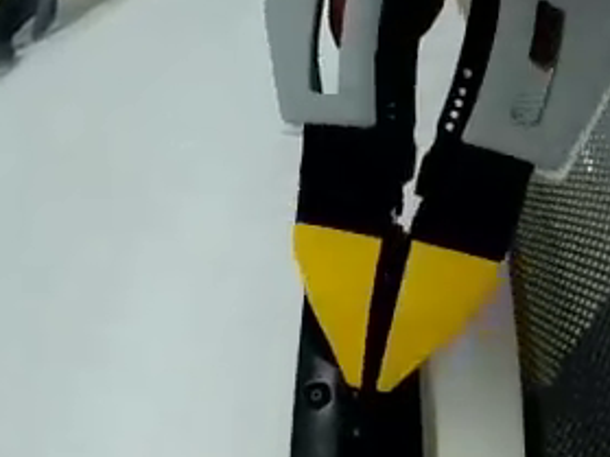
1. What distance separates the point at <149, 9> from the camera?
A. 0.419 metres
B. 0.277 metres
A
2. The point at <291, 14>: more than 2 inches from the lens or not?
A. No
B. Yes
B
